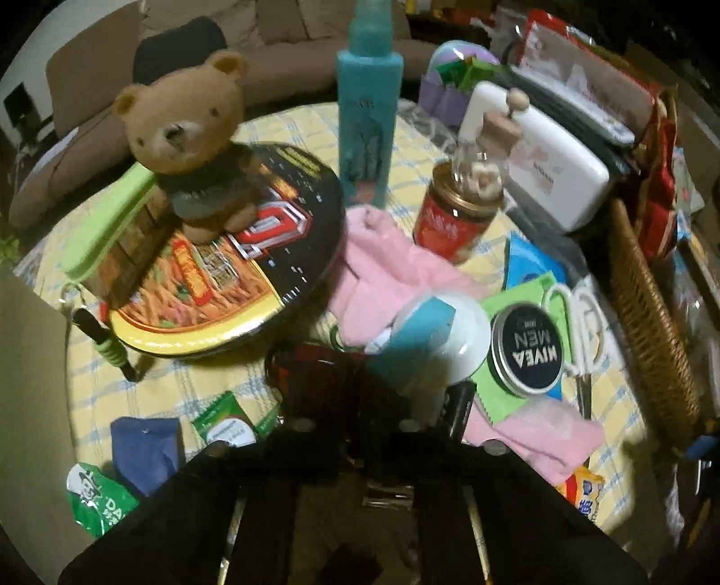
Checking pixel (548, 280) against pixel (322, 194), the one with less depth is pixel (322, 194).
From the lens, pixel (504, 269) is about 19 centimetres away.
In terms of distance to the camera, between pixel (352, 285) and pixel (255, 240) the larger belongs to pixel (352, 285).
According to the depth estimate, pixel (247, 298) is 12 centimetres from the camera.
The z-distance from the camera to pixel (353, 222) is 18 centimetres.
